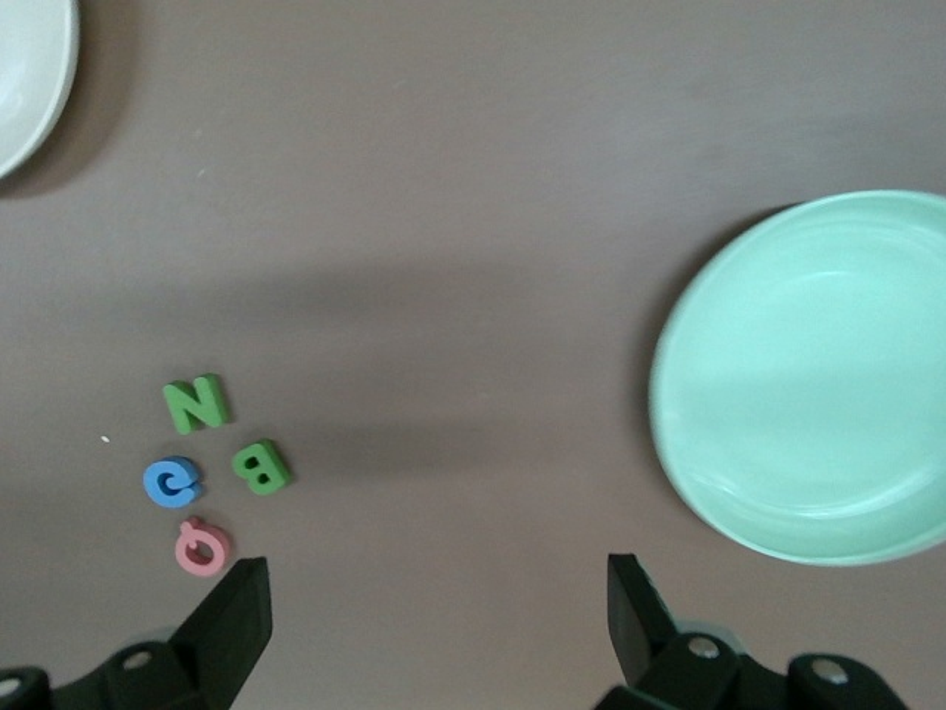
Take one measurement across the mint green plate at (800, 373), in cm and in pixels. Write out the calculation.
Actual size ~ 19.1 cm
Edges: (798, 206), (798, 561)
Size in pixels = 561 - 206 = 355 px
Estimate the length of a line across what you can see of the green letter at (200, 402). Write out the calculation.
Actual size ~ 3.2 cm
Edges: (171, 410), (222, 397)
Size in pixels = sqrt((222 - 171)**2 + (410 - 397)**2) = 53 px
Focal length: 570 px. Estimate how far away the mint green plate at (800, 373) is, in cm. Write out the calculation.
Distance from the camera = focal length * actual size / size in pixels = 570 * 19.1 / 355 = 30.7 cm
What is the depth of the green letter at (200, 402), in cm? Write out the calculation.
Distance from the camera = focal length * actual size / size in pixels = 570 * 3.2 / 53 = 34.4 cm
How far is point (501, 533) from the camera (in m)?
0.35
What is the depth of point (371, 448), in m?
0.34
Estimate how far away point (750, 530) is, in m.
0.32
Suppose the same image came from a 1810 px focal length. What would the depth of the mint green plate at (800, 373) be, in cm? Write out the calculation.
Distance from the camera = focal length * actual size / size in pixels = 1810 * 19.1 / 355 = 97.4 cm
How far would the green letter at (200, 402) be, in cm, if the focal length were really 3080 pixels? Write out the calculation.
Distance from the camera = focal length * actual size / size in pixels = 3080 * 3.2 / 53 = 186.0 cm
